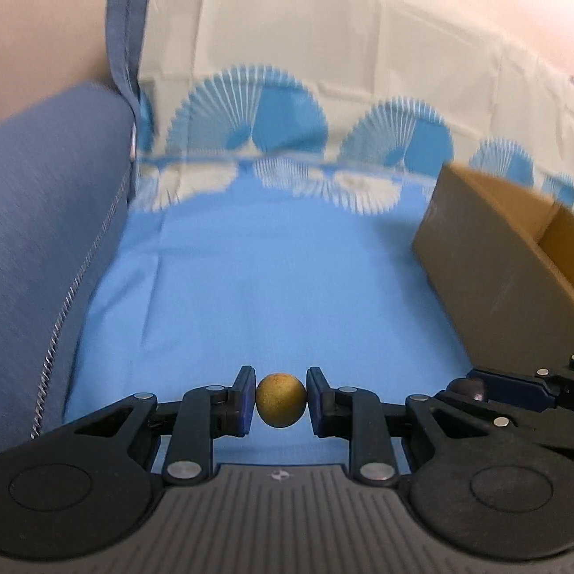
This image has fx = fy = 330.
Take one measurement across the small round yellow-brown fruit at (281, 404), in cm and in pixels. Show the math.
Real size ≈ 2.4 cm
Endpoints: (281, 373), (281, 428)
Size in pixels = 428 − 373 = 55 px
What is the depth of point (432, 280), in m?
0.38
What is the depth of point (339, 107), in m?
0.51
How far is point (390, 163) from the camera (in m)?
0.59
